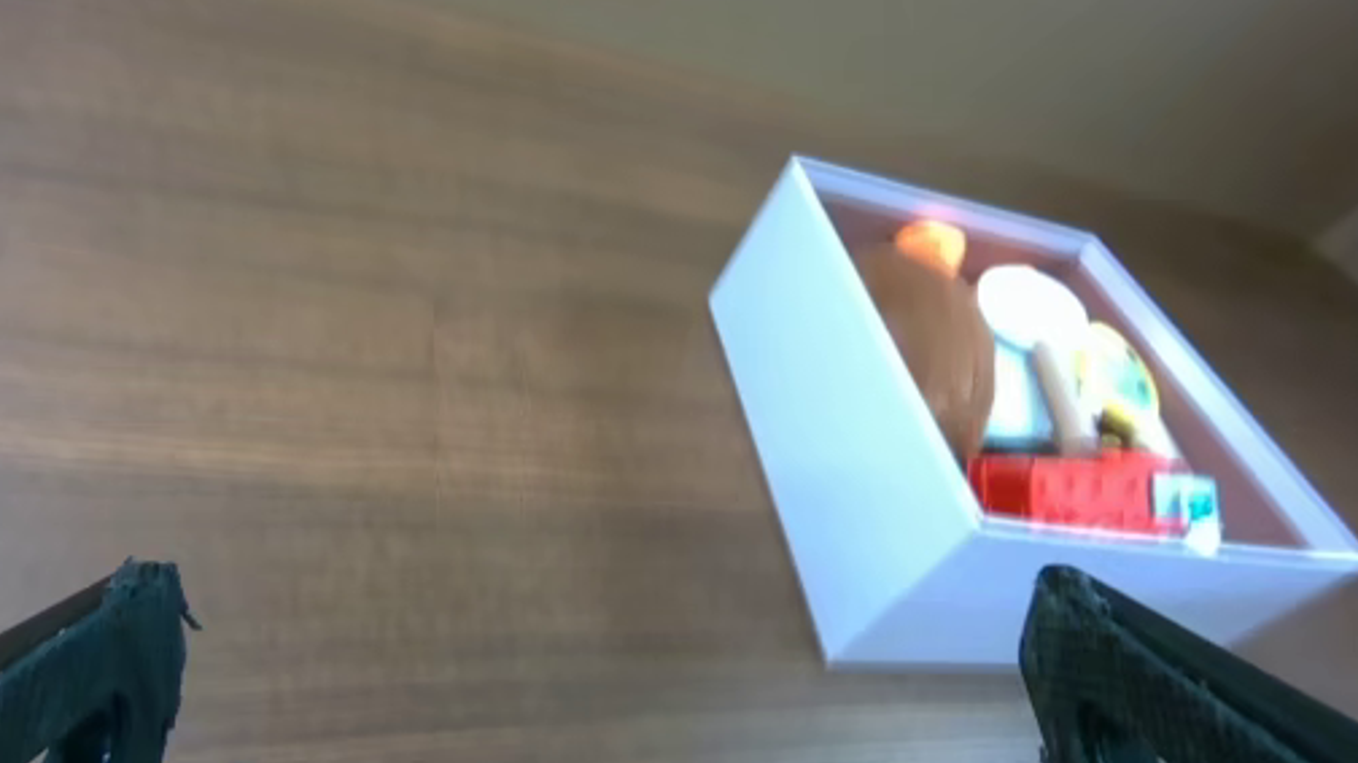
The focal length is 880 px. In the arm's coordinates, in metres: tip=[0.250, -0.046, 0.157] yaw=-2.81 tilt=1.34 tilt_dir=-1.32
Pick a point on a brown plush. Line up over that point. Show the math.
Brown plush: at (925, 306)
Spot straight below the gripper: below the image
Gap right in the image ≈ 0.173 m
Gap up in the image ≈ 0.222 m
Image right, in the arm's axes = (cos(yaw), sin(yaw)) = (cos(-2.81), sin(-2.81)) = (-0.946, -0.326)
Image up, in the arm's axes = (-sin(yaw), cos(yaw)) = (0.326, -0.946)
Move = gap right · image right + gap up · image up = 0.173 · (-0.946, -0.326) + 0.222 · (0.326, -0.946) = (-0.091, -0.266) m
Goal = tip + move = (0.250, -0.046) + (-0.091, -0.266) = (0.159, -0.312) m
Length of the move = √((-0.091)² + (-0.266)²) = 0.281 m
Lined up already (within 0.02 m)? 0.281 ≥ 0.02, so no
